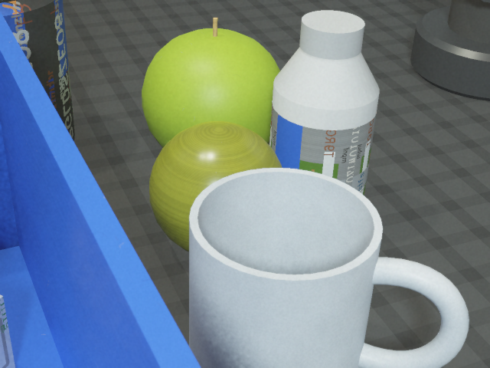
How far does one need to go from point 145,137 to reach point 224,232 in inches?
7.25

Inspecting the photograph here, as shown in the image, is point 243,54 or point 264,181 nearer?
point 264,181

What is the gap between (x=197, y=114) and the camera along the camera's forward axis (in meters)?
0.410

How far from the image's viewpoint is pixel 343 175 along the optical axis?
382mm

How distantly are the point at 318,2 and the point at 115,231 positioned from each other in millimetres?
550

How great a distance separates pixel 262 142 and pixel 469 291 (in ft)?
0.405

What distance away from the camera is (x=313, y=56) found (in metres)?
0.362

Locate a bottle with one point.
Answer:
(326, 101)

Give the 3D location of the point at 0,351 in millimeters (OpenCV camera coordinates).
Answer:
(-96, 65, 300)

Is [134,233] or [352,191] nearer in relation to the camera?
[352,191]

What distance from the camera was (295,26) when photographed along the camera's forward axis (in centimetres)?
65.6

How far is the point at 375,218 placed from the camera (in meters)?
0.285

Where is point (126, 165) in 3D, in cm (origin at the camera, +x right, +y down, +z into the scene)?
(-7.0, -1.1, 45.5)

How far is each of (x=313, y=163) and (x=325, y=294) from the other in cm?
12.7

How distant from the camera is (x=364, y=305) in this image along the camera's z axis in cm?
27.9

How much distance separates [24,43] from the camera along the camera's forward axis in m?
0.399

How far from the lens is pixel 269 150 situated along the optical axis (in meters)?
0.365

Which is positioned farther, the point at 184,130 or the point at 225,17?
the point at 225,17
